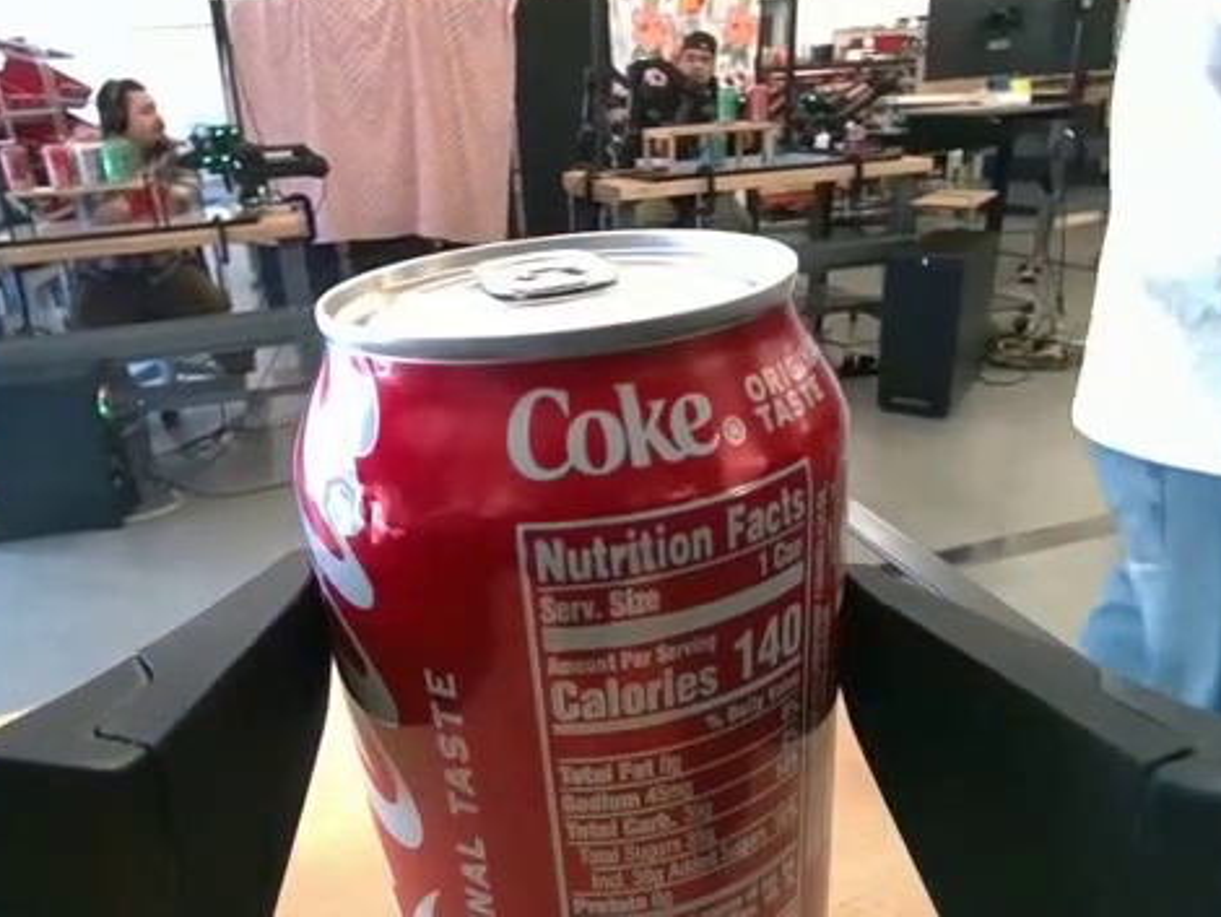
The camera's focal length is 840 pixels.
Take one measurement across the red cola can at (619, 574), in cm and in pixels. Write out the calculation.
Actual size ≈ 5.5 cm
Edges: (320, 574), (840, 574)
Size in the image = 840 - 320 = 520 px
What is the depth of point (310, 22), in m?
3.861
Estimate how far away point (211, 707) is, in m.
0.070
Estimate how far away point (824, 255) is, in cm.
312.6
